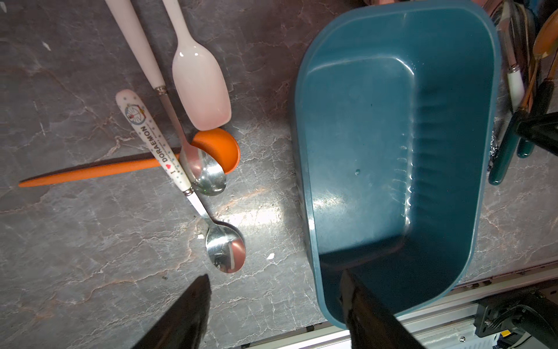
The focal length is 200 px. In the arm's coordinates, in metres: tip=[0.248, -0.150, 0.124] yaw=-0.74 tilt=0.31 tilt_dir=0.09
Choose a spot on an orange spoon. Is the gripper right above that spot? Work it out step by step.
Orange spoon: pixel (217, 144)
Going straight down, the gripper lands at: (253, 198)
Offset right in the picture ≈ -0.032 m
Offset up in the picture ≈ 0.054 m
Picture right, in the arm's axes = (cos(yaw), sin(yaw)) = (cos(-0.74), sin(-0.74)) = (0.738, -0.674)
Picture up, in the arm's axes = (-sin(yaw), cos(yaw)) = (0.674, 0.738)
Move = offset right × picture right + offset up × picture up = -0.032 × (0.738, -0.674) + 0.054 × (0.674, 0.738) = (0.013, 0.061) m
Goal = tip + move = (0.248, -0.150) + (0.013, 0.061) = (0.261, -0.089) m
Length of the move = √(0.013² + 0.061²) = 0.062 m
Lined up (within 0.02 m)? 0.062 ≥ 0.02, so no
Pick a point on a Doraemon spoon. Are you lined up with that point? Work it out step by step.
Doraemon spoon: pixel (151, 142)
Going straight down, the gripper lands at: (253, 198)
Offset right in the picture ≈ -0.080 m
Offset up in the picture ≈ 0.057 m
Picture right, in the arm's axes = (cos(yaw), sin(yaw)) = (cos(-0.74), sin(-0.74)) = (0.738, -0.674)
Picture up, in the arm's axes = (-sin(yaw), cos(yaw)) = (0.674, 0.738)
Move = offset right × picture right + offset up × picture up = -0.080 × (0.738, -0.674) + 0.057 × (0.674, 0.738) = (-0.021, 0.096) m
Goal = tip + move = (0.248, -0.150) + (-0.021, 0.096) = (0.227, -0.054) m
Length of the move = √((-0.021)² + 0.096²) = 0.098 m
Lined up (within 0.02 m)? 0.098 ≥ 0.02, so no
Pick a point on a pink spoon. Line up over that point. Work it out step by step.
Pink spoon: pixel (199, 90)
Going straight down, the gripper lands at: (253, 198)
Offset right in the picture ≈ -0.042 m
Offset up in the picture ≈ 0.094 m
Picture right, in the arm's axes = (cos(yaw), sin(yaw)) = (cos(-0.74), sin(-0.74)) = (0.738, -0.674)
Picture up, in the arm's axes = (-sin(yaw), cos(yaw)) = (0.674, 0.738)
Move = offset right × picture right + offset up × picture up = -0.042 × (0.738, -0.674) + 0.094 × (0.674, 0.738) = (0.032, 0.098) m
Goal = tip + move = (0.248, -0.150) + (0.032, 0.098) = (0.280, -0.052) m
Length of the move = √(0.032² + 0.098²) = 0.103 m
Lined up before the move (within 0.02 m)? 0.103 ≥ 0.02, so no
